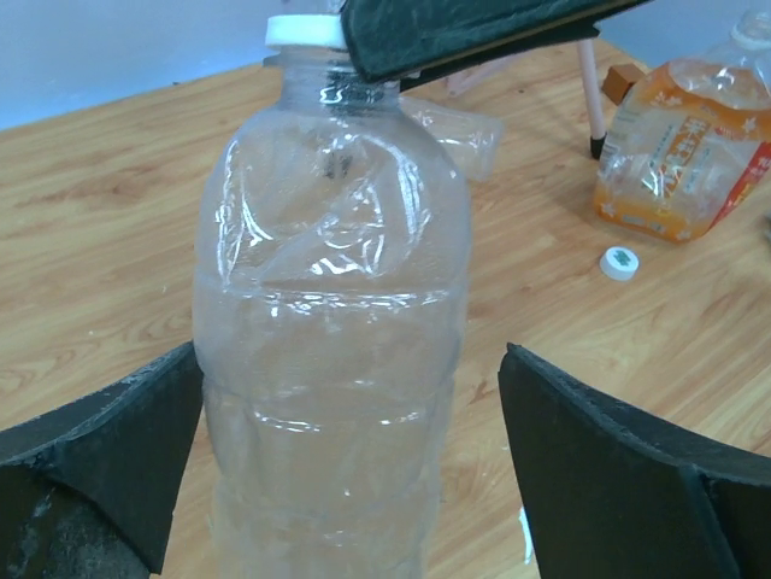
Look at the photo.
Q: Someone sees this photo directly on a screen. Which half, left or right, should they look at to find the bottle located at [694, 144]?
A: right
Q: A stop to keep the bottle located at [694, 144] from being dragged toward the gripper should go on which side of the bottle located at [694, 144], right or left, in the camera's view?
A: left
